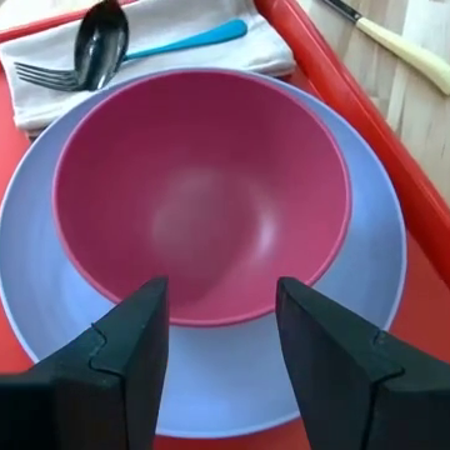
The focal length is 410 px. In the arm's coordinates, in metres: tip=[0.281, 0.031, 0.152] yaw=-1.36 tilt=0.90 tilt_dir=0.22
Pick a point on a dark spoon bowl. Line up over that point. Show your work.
Dark spoon bowl: at (101, 45)
Going straight down, the gripper lands at: (214, 391)
Gap right in the picture ~ -0.087 m
Gap up in the picture ~ 0.269 m
Picture right, in the arm's axes = (cos(yaw), sin(yaw)) = (cos(-1.36), sin(-1.36)) = (0.209, -0.978)
Picture up, in the arm's axes = (-sin(yaw), cos(yaw)) = (0.978, 0.209)
Move = gap right * picture right + gap up * picture up = -0.087 * (0.209, -0.978) + 0.269 * (0.978, 0.209) = (0.245, 0.141) m
Goal = tip + move = (0.281, 0.031) + (0.245, 0.141) = (0.526, 0.172) m
Distance to move = sqrt(0.245**2 + 0.141**2) = 0.283 m
Lined up before the move (within 0.02 m)? 0.283 >= 0.02, so no
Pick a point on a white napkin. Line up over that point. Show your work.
White napkin: at (39, 93)
Going straight down, the gripper lands at: (214, 391)
Gap right in the picture ~ -0.136 m
Gap up in the picture ~ 0.228 m
Picture right, in the arm's axes = (cos(yaw), sin(yaw)) = (cos(-1.36), sin(-1.36)) = (0.209, -0.978)
Picture up, in the arm's axes = (-sin(yaw), cos(yaw)) = (0.978, 0.209)
Move = gap right * picture right + gap up * picture up = -0.136 * (0.209, -0.978) + 0.228 * (0.978, 0.209) = (0.195, 0.181) m
Goal = tip + move = (0.281, 0.031) + (0.195, 0.181) = (0.476, 0.212) m
Distance to move = sqrt(0.195**2 + 0.181**2) = 0.266 m
Lined up before the move (within 0.02 m)? 0.266 >= 0.02, so no
